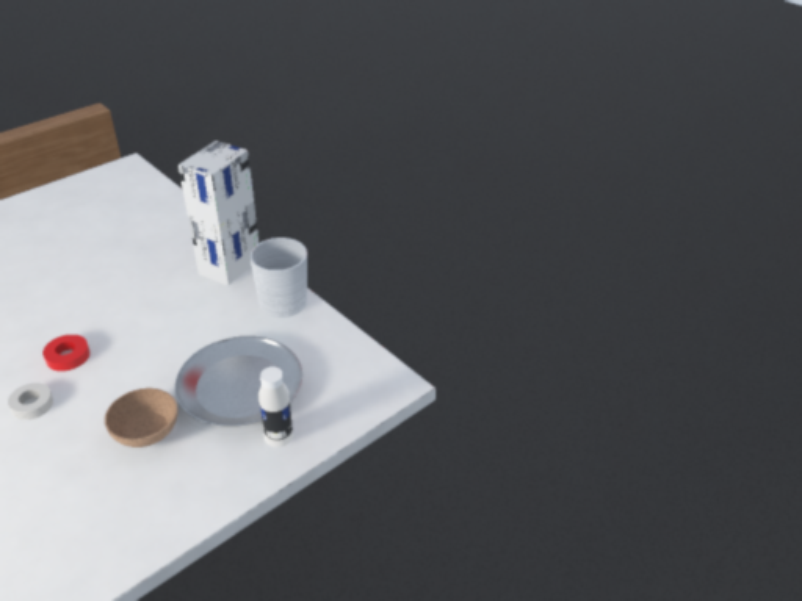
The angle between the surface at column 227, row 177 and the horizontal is 90 deg.
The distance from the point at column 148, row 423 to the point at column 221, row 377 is 136 mm.
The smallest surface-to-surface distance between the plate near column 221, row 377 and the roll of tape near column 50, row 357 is 166 mm.
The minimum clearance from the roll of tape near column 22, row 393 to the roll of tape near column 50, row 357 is 45 mm.
